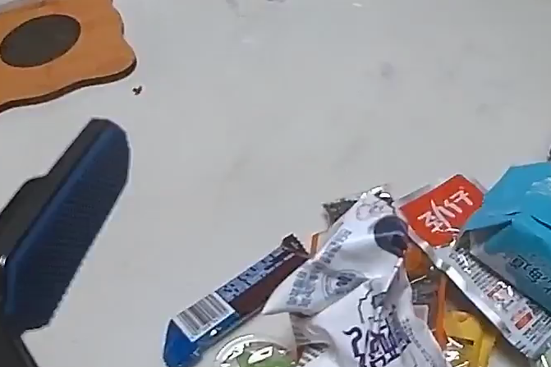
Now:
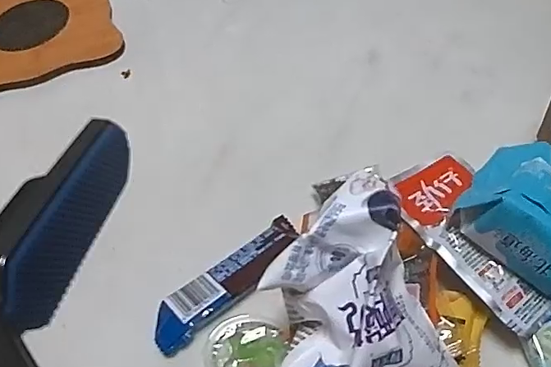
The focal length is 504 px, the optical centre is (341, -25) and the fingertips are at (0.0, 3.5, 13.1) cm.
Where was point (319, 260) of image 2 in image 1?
[324, 285]
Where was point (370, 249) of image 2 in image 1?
[376, 274]
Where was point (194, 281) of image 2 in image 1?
[202, 300]
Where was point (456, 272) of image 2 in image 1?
[464, 293]
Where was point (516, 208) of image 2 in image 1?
[526, 230]
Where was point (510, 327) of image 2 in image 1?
[518, 348]
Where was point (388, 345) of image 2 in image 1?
out of view
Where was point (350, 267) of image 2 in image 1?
[356, 292]
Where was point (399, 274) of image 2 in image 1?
[406, 297]
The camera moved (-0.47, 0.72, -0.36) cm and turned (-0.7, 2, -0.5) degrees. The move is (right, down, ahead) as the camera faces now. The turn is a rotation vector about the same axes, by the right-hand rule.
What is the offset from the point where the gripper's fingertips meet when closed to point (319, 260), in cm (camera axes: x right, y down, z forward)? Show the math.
In image 1: (324, 285)
Lens distortion: too large to triangulate
Depth by eye ≈ 17.6 cm
Right of the camera ≈ -0.9 cm
Down from the camera ≈ 11.2 cm
Offset = (right, down, depth) − fingertips = (-0.9, 11.2, 17.6) − (0.0, 3.5, 13.1) = (-0.9, 7.7, 4.5) cm
Would closing now pinch that exact spot? no
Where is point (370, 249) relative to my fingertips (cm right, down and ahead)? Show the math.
In image 1: (376, 274)
Lens distortion: too large to triangulate
Depth by eye ≈ 17.8 cm
Right of the camera ≈ 1.2 cm
Down from the camera ≈ 10.8 cm
Offset = (right, down, depth) − fingertips = (1.2, 10.8, 17.8) − (0.0, 3.5, 13.1) = (1.2, 7.3, 4.7) cm
Would closing now pinch that exact spot? no
